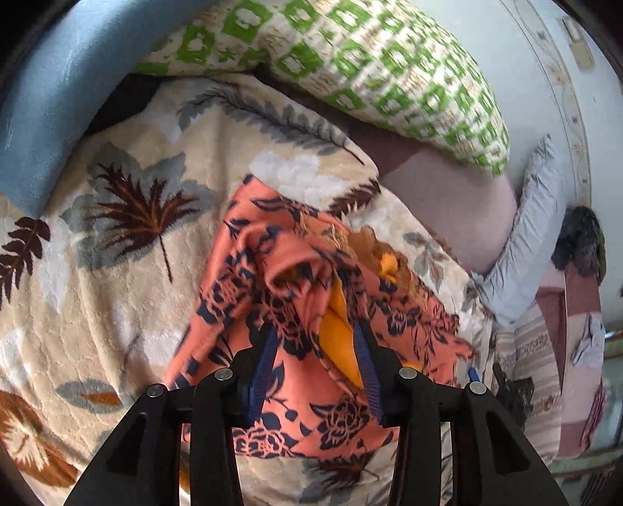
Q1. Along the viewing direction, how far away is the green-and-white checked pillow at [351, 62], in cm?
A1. 18.8 centimetres.

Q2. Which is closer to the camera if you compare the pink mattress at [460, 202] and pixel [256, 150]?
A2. Pixel [256, 150].

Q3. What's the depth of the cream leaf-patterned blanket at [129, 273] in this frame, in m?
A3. 0.151 metres.

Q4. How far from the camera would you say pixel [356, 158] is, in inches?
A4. 11.4 inches.

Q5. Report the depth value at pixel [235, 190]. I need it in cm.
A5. 22.4 centimetres.

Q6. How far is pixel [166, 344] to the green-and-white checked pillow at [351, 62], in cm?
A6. 32.1 centimetres.

